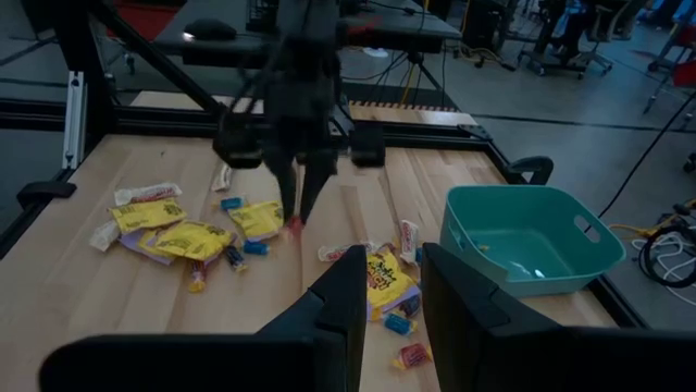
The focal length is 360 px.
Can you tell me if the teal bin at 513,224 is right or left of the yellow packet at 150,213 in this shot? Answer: Right.
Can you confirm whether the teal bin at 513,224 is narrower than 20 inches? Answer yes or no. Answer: Yes.
